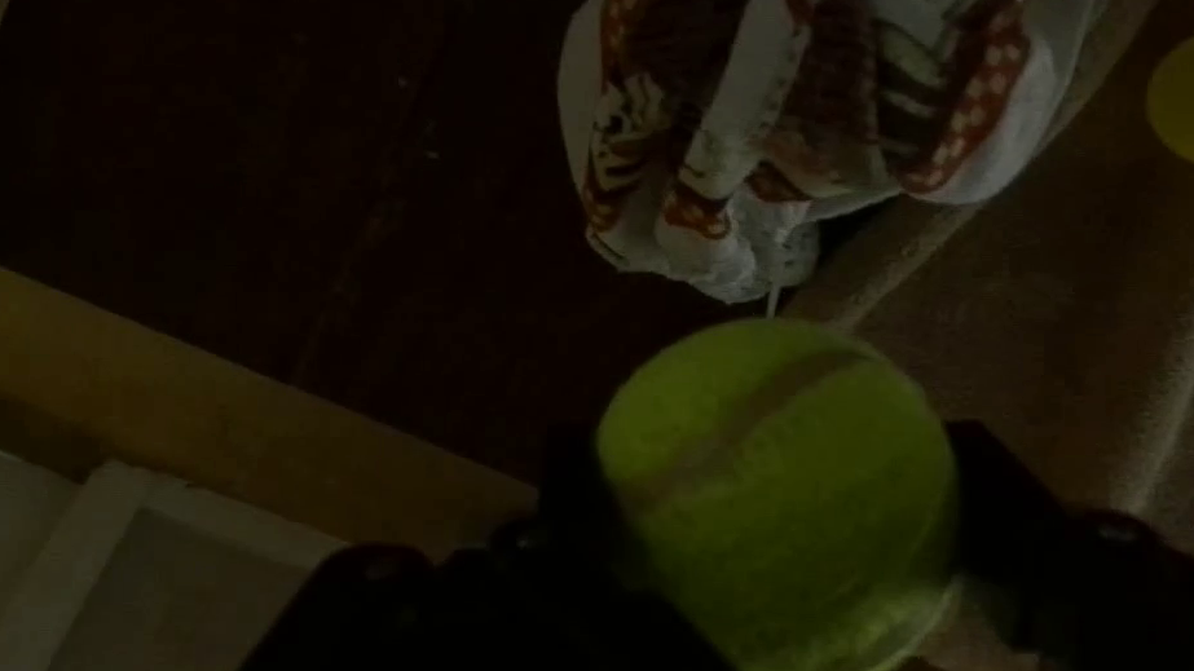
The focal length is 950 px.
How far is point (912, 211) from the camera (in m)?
0.45
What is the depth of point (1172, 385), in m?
0.48
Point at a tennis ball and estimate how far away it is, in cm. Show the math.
Pixel: (781, 512)
Opposite edges: (633, 558), (950, 450)
Apparent size = √((950 − 633)² + (558 − 450)²) = 335 px
Actual size ≈ 5.1 cm
Depth = focal length × actual size / apparent size = 950 × 5.1 / 335 = 14.5 cm
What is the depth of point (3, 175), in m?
0.51
